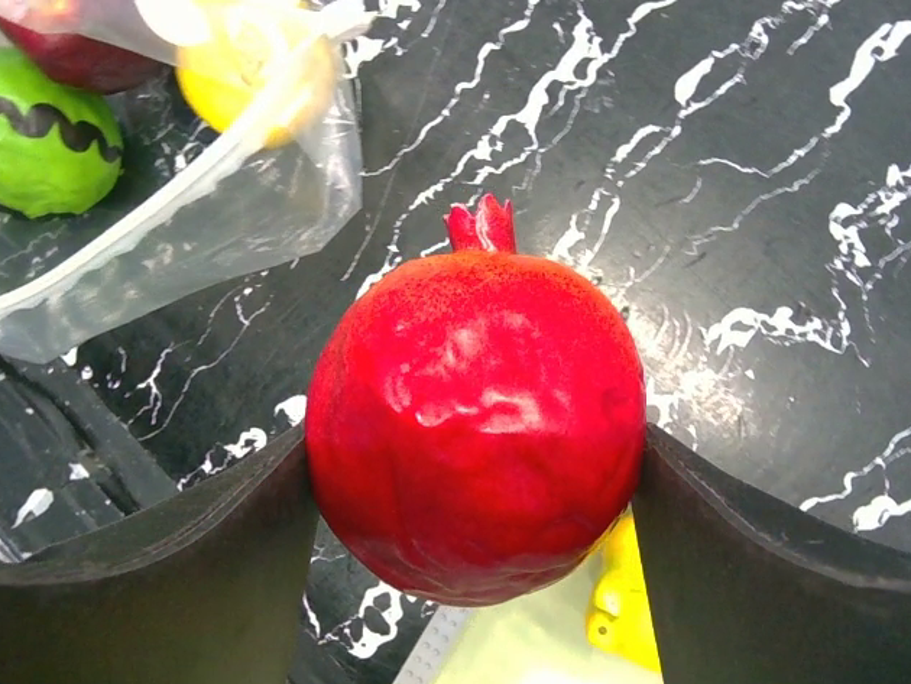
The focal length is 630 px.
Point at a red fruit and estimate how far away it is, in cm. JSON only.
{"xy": [477, 394], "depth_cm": 10.5}
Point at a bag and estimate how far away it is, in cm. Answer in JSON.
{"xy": [226, 203], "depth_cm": 22.6}
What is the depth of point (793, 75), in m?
0.304
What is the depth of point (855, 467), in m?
0.292
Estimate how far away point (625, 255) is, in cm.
31.2
